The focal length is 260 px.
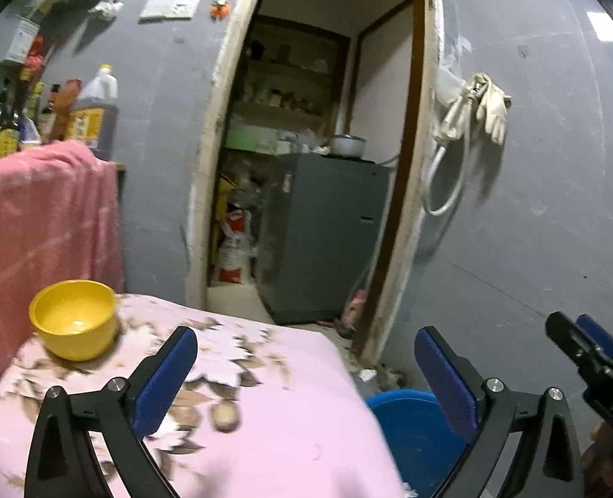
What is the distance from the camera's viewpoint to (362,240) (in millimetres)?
1270

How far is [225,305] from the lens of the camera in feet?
4.53

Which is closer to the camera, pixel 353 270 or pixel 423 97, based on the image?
pixel 423 97

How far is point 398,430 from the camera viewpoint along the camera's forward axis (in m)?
0.41

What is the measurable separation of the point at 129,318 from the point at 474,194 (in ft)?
3.20

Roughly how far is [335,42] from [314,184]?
1.60 m

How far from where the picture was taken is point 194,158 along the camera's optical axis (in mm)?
617

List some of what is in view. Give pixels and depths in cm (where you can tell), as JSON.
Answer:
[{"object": "pink floral cloth", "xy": [293, 443], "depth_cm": 20.1}, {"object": "yellow bowl", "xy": [74, 321]}]

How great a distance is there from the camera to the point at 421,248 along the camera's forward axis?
90.8 cm

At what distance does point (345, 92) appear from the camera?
1.75m

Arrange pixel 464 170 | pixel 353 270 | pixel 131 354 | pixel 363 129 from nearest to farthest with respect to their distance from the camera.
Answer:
1. pixel 131 354
2. pixel 464 170
3. pixel 353 270
4. pixel 363 129

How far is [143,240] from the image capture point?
2.048 feet

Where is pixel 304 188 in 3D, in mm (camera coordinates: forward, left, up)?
(1091, 7, 258)

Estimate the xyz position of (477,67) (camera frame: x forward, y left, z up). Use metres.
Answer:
(0.629, -0.641, 0.684)

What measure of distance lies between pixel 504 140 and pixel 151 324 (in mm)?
1007

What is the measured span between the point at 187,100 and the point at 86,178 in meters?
0.36

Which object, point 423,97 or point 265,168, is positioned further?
point 265,168

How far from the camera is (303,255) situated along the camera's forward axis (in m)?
1.19
